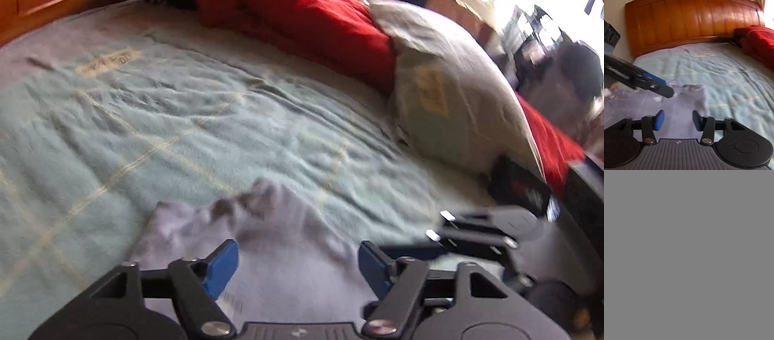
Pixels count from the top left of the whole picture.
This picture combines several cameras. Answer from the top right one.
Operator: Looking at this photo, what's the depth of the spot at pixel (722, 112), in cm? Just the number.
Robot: 22.1
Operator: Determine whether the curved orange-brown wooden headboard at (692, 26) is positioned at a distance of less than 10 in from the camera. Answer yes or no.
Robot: no
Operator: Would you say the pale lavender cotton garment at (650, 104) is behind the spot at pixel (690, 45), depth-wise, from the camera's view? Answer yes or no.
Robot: no
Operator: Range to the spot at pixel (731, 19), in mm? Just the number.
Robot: 717
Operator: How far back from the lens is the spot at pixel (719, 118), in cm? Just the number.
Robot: 20.9
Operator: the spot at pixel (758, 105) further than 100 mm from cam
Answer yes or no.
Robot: yes
